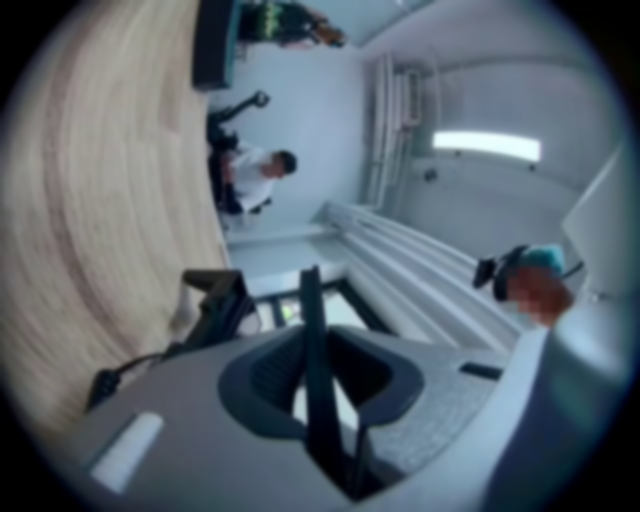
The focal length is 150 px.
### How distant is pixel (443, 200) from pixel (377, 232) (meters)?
1.22

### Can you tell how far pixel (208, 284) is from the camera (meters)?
0.16

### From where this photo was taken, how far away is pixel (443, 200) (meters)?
1.72

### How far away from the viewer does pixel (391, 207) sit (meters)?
2.44

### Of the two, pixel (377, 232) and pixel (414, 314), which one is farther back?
pixel (377, 232)

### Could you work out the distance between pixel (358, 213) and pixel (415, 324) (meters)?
1.29

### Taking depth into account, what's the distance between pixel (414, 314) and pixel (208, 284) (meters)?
1.30

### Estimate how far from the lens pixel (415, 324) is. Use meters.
0.94

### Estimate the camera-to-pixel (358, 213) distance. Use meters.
1.72

